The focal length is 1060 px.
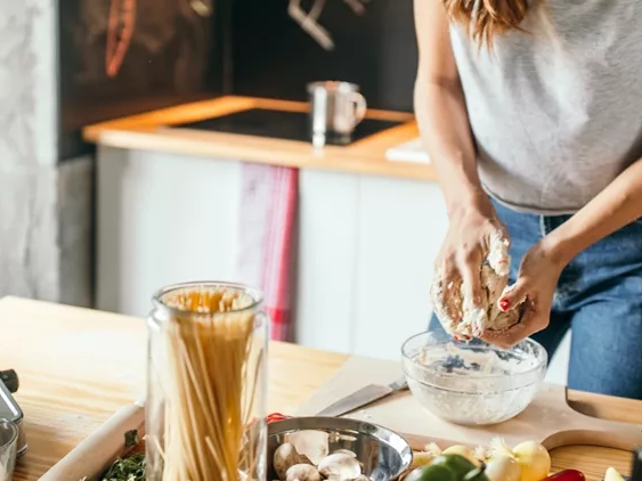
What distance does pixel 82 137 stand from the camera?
2.43 m

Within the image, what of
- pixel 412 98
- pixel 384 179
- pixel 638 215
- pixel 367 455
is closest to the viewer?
pixel 367 455

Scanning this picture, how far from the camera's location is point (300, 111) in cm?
287

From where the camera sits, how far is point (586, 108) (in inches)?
55.1

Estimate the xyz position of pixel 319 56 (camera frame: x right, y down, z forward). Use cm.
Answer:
(0, -50, 288)

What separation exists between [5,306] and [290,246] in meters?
0.93

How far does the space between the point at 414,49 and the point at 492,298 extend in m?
1.62

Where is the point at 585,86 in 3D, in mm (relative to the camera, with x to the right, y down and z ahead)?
(346, -202, 1381)

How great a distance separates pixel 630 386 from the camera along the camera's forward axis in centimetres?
141

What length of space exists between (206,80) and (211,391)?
216 centimetres

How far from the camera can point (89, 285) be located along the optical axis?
2.54m

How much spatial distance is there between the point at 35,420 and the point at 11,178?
51.2 inches

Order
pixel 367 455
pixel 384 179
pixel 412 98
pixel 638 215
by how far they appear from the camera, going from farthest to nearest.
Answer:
pixel 412 98 > pixel 384 179 > pixel 638 215 > pixel 367 455

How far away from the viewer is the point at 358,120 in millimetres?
2571

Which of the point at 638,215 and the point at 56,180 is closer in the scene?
the point at 638,215

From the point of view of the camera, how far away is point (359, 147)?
2.35 metres

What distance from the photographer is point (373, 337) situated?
234 cm

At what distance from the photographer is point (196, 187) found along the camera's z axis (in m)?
2.42

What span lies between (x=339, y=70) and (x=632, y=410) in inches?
70.5

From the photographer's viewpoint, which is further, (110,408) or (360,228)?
(360,228)

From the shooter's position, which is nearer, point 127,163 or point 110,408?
point 110,408

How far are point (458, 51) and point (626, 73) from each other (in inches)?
9.0

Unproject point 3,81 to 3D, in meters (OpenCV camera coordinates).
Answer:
(-0.68, -0.34, 2.31)
